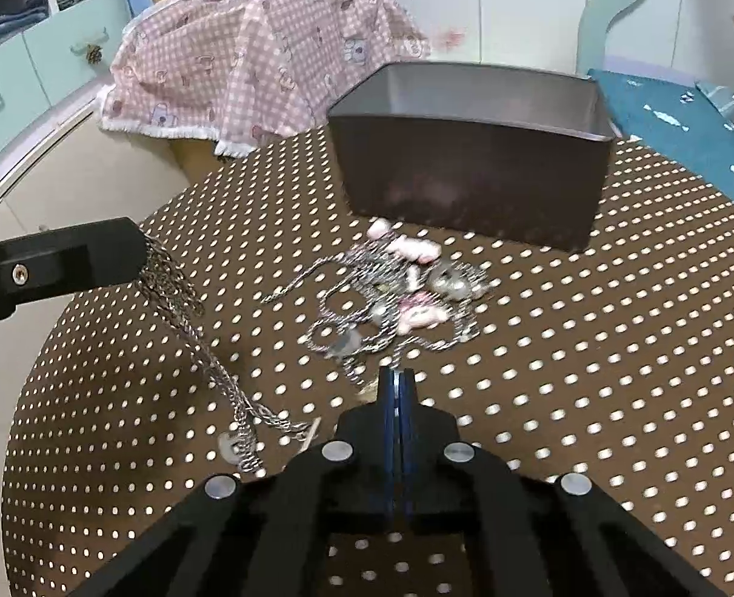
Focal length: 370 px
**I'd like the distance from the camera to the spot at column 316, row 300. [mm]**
187 mm

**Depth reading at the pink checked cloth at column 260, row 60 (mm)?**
610 mm

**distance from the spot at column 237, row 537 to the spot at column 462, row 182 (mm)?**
170 mm

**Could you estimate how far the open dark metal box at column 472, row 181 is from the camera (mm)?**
171 mm

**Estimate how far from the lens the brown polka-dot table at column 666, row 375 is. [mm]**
122 mm

